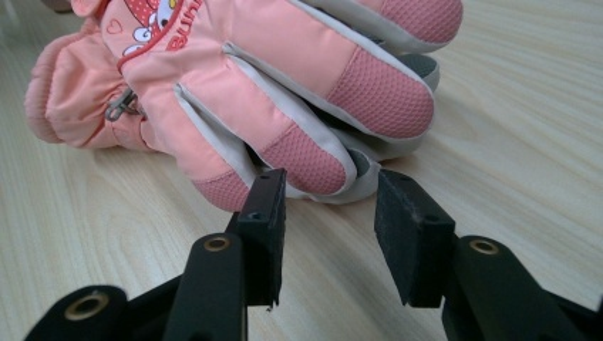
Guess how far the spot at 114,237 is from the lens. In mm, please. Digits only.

164

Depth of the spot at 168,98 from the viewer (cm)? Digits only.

13.0

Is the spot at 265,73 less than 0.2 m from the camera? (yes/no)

yes

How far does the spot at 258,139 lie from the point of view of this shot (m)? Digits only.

0.113

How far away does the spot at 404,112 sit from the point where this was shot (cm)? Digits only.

10.5

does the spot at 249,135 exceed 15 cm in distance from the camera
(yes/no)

no

